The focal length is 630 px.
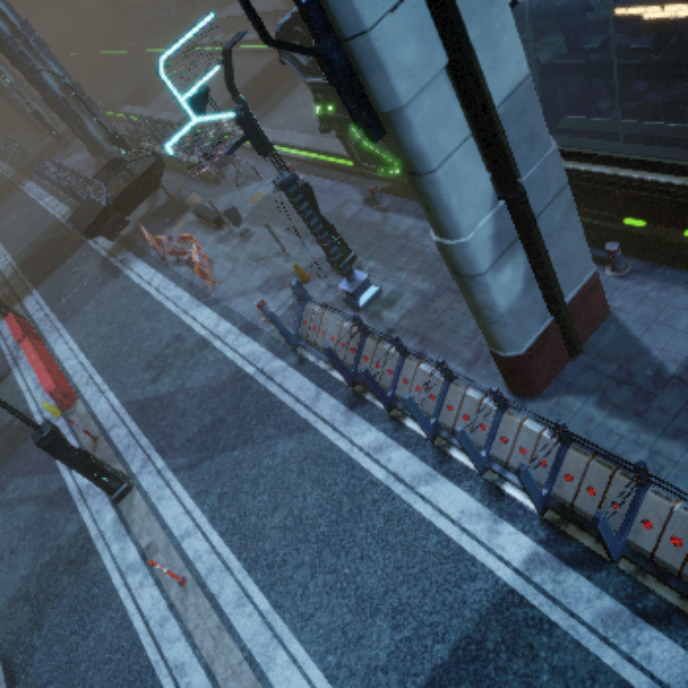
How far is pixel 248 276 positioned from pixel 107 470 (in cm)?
672

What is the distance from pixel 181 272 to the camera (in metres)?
20.0

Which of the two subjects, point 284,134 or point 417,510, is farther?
point 284,134

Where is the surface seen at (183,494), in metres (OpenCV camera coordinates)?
(-3.43, 3.22, 13.32)

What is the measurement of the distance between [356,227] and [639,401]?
29.8 feet

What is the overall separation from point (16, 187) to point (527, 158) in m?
37.0

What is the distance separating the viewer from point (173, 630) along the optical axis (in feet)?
36.7

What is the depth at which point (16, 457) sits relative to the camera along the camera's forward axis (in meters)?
17.6

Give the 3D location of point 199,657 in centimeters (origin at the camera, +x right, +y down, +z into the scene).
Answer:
(-247, 535, 1058)

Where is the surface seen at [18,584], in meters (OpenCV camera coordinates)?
(-7.39, 5.46, 14.03)

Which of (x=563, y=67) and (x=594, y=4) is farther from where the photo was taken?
(x=594, y=4)

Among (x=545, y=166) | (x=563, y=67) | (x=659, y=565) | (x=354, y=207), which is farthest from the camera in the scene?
(x=354, y=207)

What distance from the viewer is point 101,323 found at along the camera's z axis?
804 inches

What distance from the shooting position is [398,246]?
15.3 m

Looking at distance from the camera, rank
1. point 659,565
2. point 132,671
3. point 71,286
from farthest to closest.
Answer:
point 71,286, point 132,671, point 659,565

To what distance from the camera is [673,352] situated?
10001 mm

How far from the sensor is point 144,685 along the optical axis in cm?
1072

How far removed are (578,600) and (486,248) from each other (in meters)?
4.85

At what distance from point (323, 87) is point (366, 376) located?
8.15 m

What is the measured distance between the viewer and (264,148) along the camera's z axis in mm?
11869

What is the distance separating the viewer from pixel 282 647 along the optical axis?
32.6 ft

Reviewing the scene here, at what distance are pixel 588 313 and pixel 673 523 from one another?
151 inches

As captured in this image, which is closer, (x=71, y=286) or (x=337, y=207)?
(x=337, y=207)
